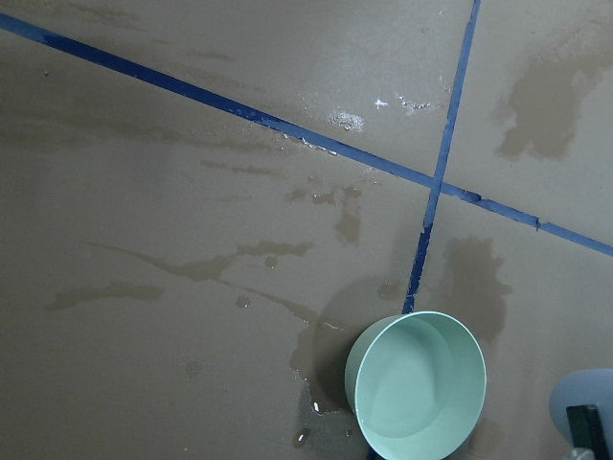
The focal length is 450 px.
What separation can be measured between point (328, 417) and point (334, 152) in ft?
0.714

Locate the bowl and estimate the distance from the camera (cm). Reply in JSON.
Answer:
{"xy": [418, 382], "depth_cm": 38.4}

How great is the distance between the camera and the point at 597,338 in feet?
1.546

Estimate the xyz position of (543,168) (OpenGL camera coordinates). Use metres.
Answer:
(0.238, 0.065, -0.449)

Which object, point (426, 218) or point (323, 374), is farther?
point (426, 218)

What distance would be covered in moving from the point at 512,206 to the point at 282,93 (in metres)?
0.249

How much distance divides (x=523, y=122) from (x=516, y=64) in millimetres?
57

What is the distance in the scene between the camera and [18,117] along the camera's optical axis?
29.3cm

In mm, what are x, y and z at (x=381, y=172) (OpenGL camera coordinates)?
(65, 52, -386)

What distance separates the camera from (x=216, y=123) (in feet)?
1.107

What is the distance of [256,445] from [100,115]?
0.883 feet

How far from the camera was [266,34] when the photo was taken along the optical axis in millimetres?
352

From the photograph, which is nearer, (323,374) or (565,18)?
(323,374)

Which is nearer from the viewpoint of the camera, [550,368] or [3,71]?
[3,71]

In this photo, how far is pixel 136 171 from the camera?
1.041 feet

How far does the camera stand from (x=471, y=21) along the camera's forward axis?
42.1cm

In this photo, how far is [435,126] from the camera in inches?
15.94

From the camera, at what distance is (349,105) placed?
1.232 ft
